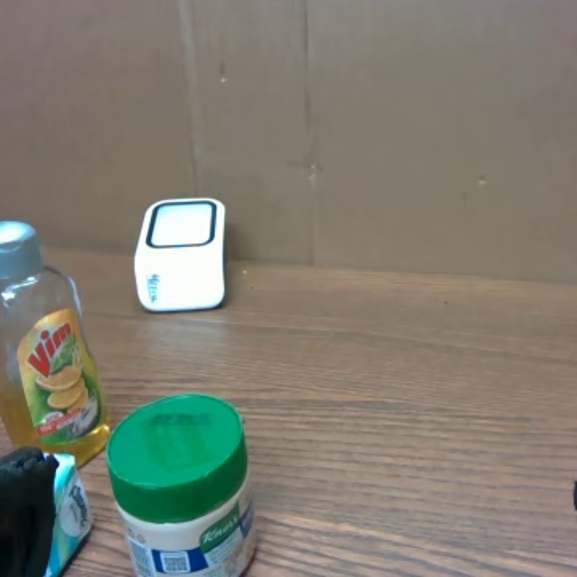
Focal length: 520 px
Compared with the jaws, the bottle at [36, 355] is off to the left.
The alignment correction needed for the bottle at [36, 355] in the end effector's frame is 17.4 centimetres to the left and 9.3 centimetres down.
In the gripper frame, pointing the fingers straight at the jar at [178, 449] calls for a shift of 7.2 centimetres to the left and 10.2 centimetres down.
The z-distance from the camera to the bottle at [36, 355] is 30.6 centimetres.
